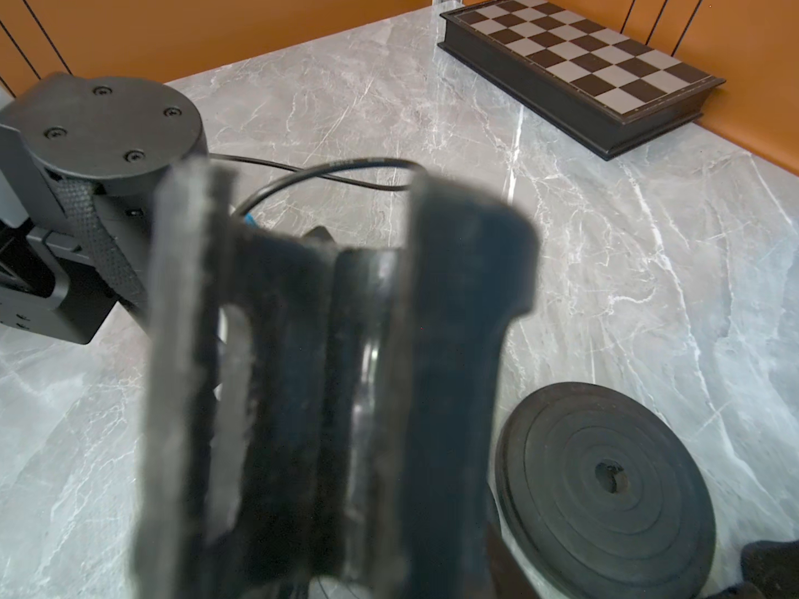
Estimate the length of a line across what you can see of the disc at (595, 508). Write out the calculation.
Physical span ≈ 10.7 cm
Edge pixels: (531, 562), (678, 440)
Apparent span = √((678 − 531)² + (562 − 440)²) = 191 px
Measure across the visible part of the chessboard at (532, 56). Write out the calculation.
Physical span ≈ 32.5 cm
Edge pixels: (442, 15), (677, 124)
Apparent span = √((677 − 442)² + (124 − 15)²) = 259 px
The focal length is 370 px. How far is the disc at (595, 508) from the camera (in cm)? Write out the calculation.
Depth = focal length × physical span ÷ apparent span = 370 × 10.7 ÷ 191 = 20.7 cm
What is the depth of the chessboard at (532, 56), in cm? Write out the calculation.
Depth = focal length × physical span ÷ apparent span = 370 × 32.5 ÷ 259 = 46.4 cm
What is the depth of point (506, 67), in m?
0.459
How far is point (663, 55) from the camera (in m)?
0.432
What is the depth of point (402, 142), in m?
0.416
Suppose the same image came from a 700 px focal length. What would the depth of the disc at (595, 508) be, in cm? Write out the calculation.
Depth = focal length × physical span ÷ apparent span = 700 × 10.7 ÷ 191 = 39.2 cm
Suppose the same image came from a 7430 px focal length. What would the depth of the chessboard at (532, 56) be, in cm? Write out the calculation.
Depth = focal length × physical span ÷ apparent span = 7430 × 32.5 ÷ 259 = 932.3 cm
